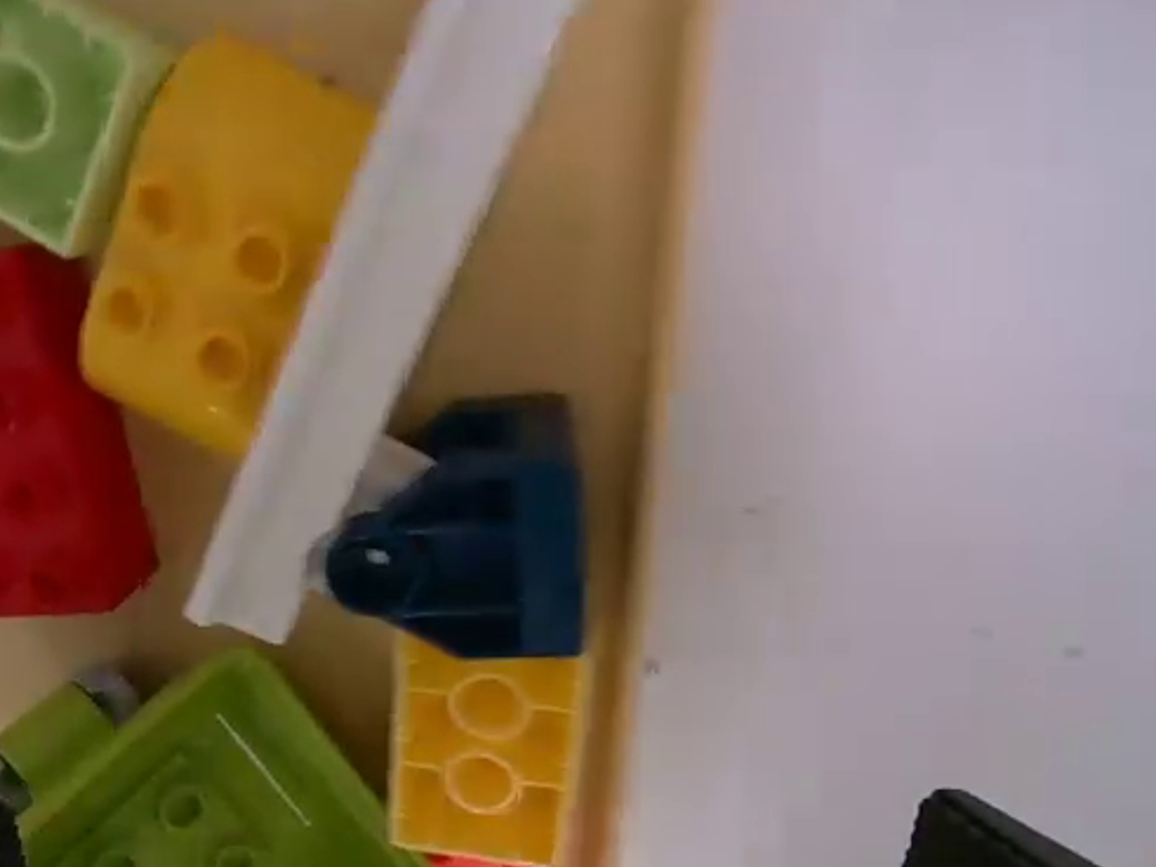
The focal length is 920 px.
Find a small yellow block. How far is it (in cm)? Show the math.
Location: (488, 755)
Edges: (391, 742), (578, 765)
Size in the image = √((578 − 391)² + (765 − 742)²) = 188 px
Actual size ≈ 3.3 cm
Depth = focal length × actual size / size in the image = 920 × 3.3 / 188 = 16.1 cm
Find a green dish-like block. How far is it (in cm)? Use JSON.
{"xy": [208, 861], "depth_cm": 16.8}
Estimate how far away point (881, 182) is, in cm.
13.9
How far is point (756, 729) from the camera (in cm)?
17.8
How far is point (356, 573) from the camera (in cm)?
13.8
